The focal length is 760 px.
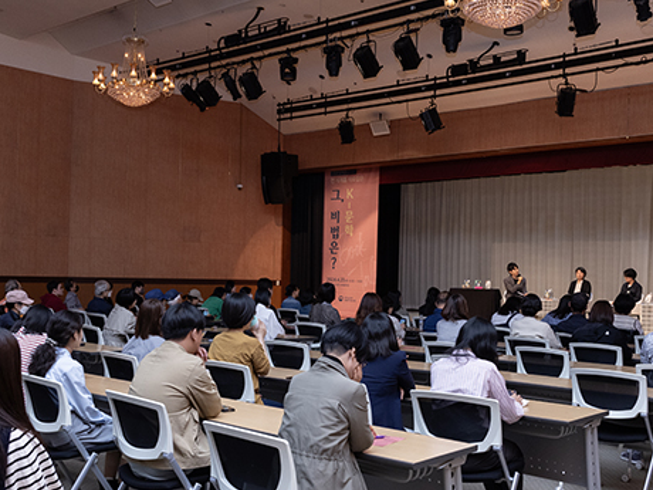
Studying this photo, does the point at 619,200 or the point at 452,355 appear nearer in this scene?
the point at 452,355

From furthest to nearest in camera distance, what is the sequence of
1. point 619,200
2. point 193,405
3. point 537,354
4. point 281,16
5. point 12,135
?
point 619,200, point 12,135, point 281,16, point 537,354, point 193,405

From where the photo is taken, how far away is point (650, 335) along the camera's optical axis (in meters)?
5.52

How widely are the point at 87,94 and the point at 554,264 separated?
9881mm

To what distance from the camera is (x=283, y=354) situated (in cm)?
637

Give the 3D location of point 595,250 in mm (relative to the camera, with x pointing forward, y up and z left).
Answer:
(15365, -116, -5483)

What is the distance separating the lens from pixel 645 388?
4350mm

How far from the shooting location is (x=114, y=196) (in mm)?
14093

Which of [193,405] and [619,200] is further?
[619,200]

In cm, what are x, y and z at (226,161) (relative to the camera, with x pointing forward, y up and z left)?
(1582, 174, 207)

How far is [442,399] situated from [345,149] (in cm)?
1241

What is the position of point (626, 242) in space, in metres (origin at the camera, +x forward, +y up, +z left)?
(15.04, 0.06, -6.00)

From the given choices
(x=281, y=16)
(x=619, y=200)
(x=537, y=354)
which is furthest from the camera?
(x=619, y=200)

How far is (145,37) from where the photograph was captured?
12122mm

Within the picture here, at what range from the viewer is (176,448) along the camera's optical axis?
341 cm

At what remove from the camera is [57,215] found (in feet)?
44.1

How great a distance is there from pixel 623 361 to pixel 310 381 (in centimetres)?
414

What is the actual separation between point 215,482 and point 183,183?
1248cm

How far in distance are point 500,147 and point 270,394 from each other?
8.81m

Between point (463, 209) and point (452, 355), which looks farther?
point (463, 209)

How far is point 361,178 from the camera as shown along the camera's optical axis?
53.0ft

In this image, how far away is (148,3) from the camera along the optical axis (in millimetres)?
11409

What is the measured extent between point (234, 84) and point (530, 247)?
7.92m
